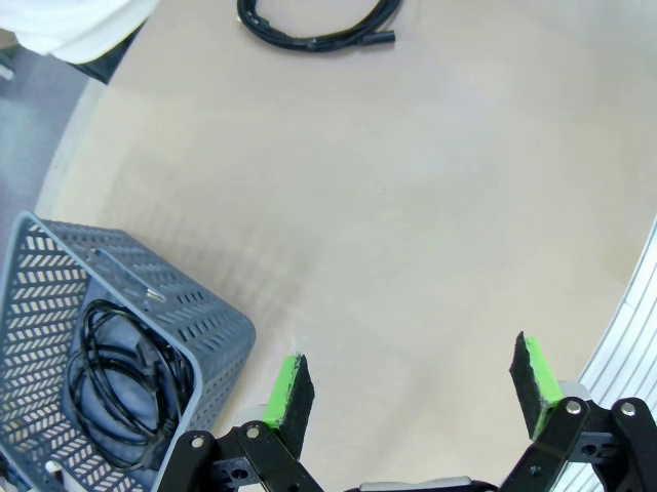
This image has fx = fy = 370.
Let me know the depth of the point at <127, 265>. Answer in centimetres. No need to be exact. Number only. 28
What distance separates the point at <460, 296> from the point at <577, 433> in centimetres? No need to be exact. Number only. 24
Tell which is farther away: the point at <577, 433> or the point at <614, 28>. point at <614, 28>
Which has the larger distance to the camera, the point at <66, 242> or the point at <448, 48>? point at <448, 48>
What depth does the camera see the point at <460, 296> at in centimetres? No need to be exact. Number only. 31
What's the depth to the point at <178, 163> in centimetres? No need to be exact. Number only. 34
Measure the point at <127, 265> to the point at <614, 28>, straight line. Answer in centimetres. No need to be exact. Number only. 54
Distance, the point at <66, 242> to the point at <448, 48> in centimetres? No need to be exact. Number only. 36
